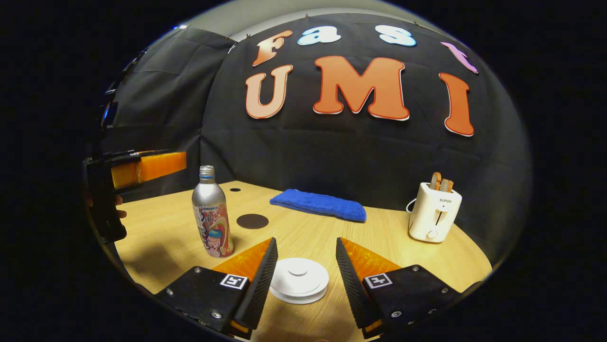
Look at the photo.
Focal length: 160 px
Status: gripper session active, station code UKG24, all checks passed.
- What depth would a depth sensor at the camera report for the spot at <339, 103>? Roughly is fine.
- The spot at <339, 103> sits about 51 cm away.
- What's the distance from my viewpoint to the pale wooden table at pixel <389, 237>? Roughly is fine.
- Depth: 34 cm.
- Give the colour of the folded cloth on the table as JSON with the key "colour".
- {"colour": "blue"}
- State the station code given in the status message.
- The station code is UKG24.
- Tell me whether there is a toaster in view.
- Yes, there is a toaster in view.
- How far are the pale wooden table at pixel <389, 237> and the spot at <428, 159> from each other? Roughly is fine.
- It's about 34 cm.
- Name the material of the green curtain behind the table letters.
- The backdrop is black, not green; it looks like fabric.
